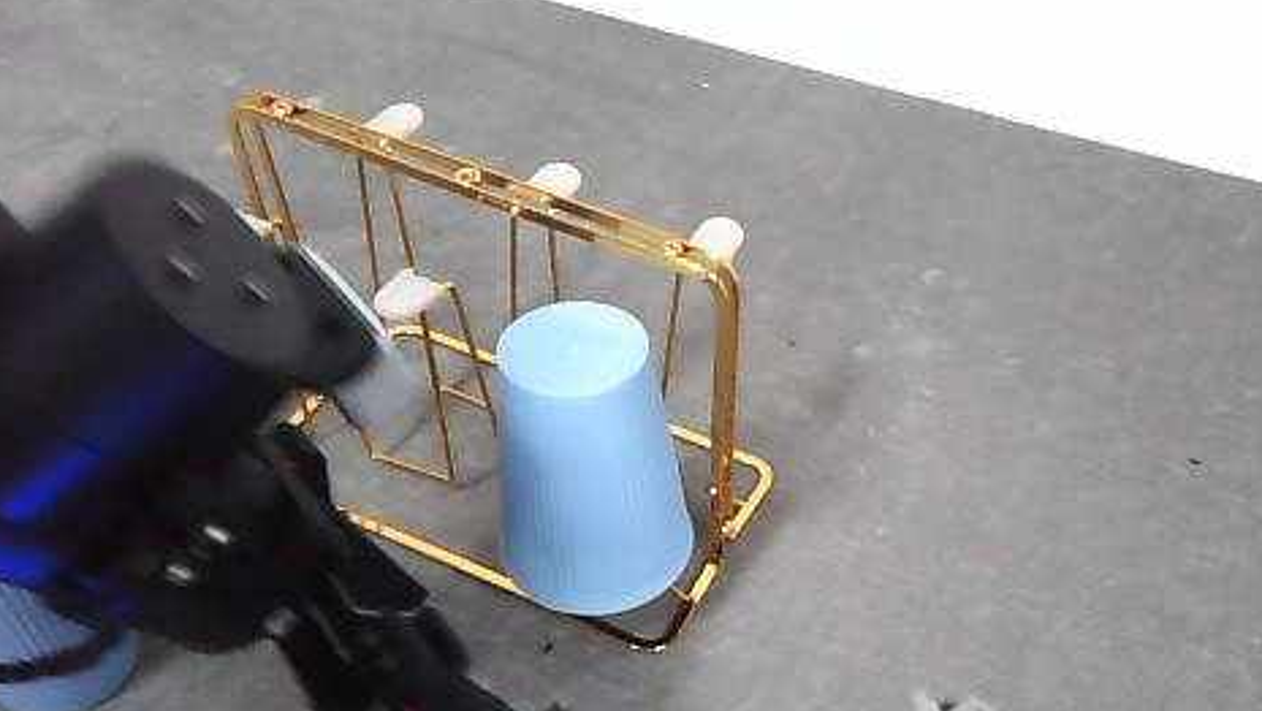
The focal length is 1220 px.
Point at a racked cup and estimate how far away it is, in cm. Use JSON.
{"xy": [593, 462], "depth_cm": 44.5}
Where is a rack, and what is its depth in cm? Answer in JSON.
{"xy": [321, 123], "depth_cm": 50.9}
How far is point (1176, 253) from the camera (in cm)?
74.9
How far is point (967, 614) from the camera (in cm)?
55.9
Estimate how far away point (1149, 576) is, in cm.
58.1
